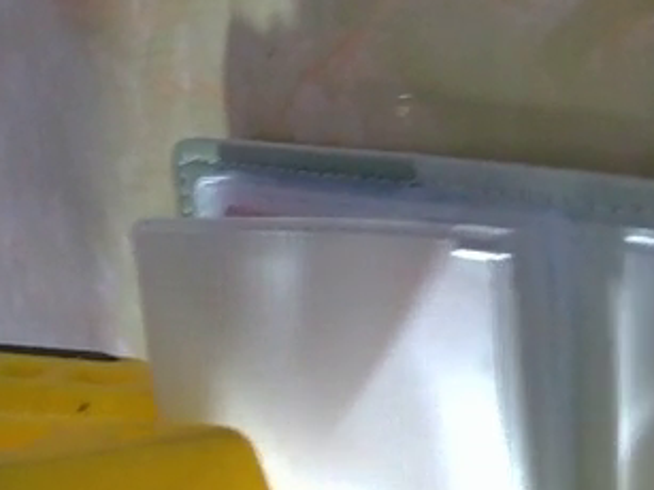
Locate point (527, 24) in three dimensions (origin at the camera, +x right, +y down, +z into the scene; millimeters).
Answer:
(22, -24, 90)

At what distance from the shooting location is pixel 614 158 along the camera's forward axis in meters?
0.083

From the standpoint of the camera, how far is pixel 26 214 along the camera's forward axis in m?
0.256

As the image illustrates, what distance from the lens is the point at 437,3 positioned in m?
0.101

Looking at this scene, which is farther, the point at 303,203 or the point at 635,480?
the point at 303,203

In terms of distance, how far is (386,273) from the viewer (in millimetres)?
93

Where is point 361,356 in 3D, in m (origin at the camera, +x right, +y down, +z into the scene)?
(0.004, 0.013, 0.098)

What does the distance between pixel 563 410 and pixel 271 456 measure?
42mm

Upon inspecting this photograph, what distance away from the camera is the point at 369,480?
0.102 metres

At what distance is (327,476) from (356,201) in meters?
0.037

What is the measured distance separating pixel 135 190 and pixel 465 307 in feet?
0.374

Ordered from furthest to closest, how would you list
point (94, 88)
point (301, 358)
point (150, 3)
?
point (94, 88) → point (150, 3) → point (301, 358)

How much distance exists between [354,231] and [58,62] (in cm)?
13.8

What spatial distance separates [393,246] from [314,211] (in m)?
0.032

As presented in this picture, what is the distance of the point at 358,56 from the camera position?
11.5 centimetres

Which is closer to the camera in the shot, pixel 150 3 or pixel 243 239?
pixel 243 239

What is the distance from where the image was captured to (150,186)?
0.179 metres

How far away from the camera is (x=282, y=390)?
10.7 cm

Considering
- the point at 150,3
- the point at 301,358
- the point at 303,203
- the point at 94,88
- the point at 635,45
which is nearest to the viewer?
the point at 635,45

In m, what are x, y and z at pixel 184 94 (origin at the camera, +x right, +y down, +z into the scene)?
(-0.026, -0.027, 0.160)

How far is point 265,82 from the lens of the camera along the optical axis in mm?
136

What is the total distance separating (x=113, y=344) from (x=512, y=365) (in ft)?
0.492

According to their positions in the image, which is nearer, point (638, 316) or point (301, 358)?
point (638, 316)
